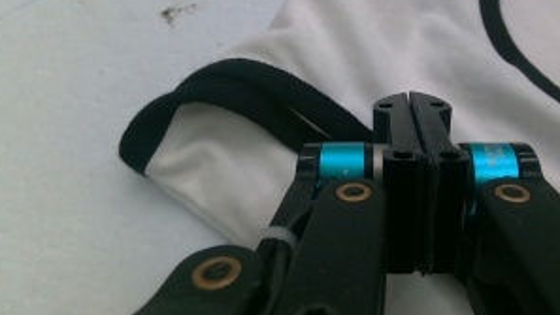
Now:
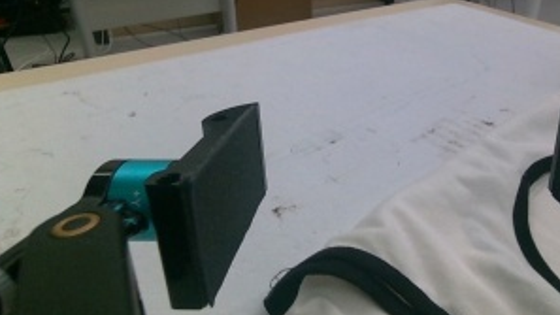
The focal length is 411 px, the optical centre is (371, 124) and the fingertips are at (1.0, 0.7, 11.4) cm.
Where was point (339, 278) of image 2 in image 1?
[221, 108]
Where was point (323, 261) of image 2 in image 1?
[200, 83]
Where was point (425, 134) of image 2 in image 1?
out of view
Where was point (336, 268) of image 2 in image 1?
[217, 93]
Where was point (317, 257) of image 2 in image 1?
[194, 78]
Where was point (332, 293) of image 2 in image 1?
[223, 131]
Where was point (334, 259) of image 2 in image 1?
[216, 79]
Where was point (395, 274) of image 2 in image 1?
[298, 88]
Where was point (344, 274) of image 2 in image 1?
[226, 100]
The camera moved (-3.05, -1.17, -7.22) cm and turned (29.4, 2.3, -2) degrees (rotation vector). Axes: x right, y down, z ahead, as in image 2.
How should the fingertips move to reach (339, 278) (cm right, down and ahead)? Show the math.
In image 1: (221, 108)
Lens distortion: small
With the camera's turn undone = (221, 108) rotated by (-29.4, -2.3, 2) degrees = (179, 330)
Shift in x = 179 - 339 = -160 px
Pixels from centre = 179 - 371 = -192 px
Depth = (focal length × move right - pixels from centre × move ahead) / shift = (411 × (-3.05) - (-192) × (-7.22)) / (-160) = (-1253.55 - 1386.24) / (-160) = -2639.79 / (-160) = 16.5 cm
Right of the camera = (x - centre x) × depth / focal length = (339 - 371) × 16.5 / 411 = -1.3 cm
Down from the camera = (y - centre y) × depth / focal length = (278 - 124) × 16.5 / 411 = 6.2 cm
Offset = (right, down, depth) - fingertips = (-1.3, 6.2, 16.5) - (1.0, 0.7, 11.4) = (-2.3, 5.5, 5.1) cm
Is that point where the fingertips would close? no
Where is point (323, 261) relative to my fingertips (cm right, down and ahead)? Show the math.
In image 1: (200, 83)
Lens distortion: small
With the camera's turn undone = (200, 83) rotated by (-29.4, -2.3, 2) degrees = (162, 298)
Shift in x = 162 - 323 = -161 px
Pixels from centre = 162 - 371 = -209 px
Depth = (focal length × move right - pixels from centre × move ahead) / shift = (411 × (-3.05) - (-209) × (-7.22)) / (-161) = (-1253.55 - 1508.98) / (-161) = -2762.53 / (-161) = 17.2 cm
Right of the camera = (x - centre x) × depth / focal length = (323 - 371) × 17.2 / 411 = -2.0 cm
Down from the camera = (y - centre y) × depth / focal length = (261 - 124) × 17.2 / 411 = 5.7 cm
Offset = (right, down, depth) - fingertips = (-2.0, 5.7, 17.2) - (1.0, 0.7, 11.4) = (-3.0, 5.0, 5.8) cm
Is that point where the fingertips would close? no
